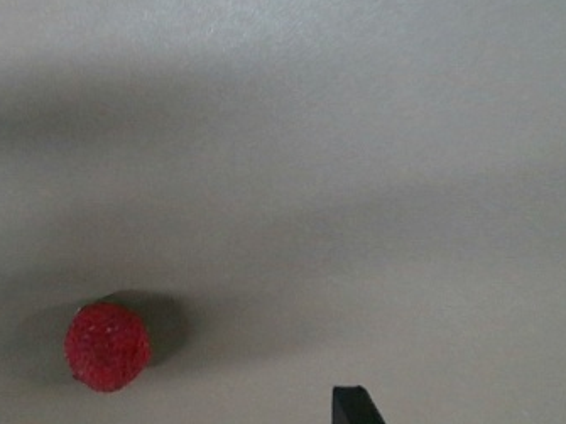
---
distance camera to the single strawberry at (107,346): 0.24 m
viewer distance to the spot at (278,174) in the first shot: 0.25 m
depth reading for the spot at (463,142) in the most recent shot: 0.26 m
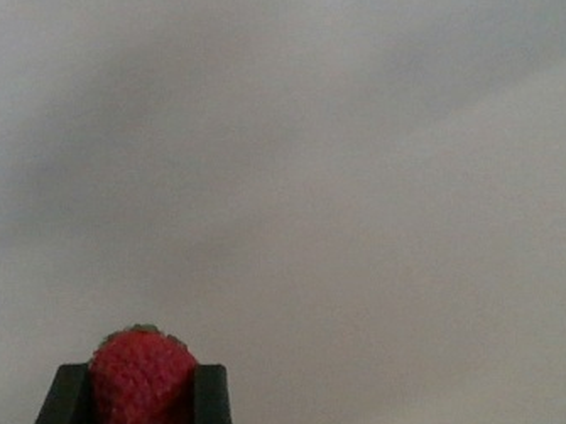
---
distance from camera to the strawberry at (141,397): 0.15 m
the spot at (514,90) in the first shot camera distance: 0.26 m
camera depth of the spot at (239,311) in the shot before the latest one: 0.27 m
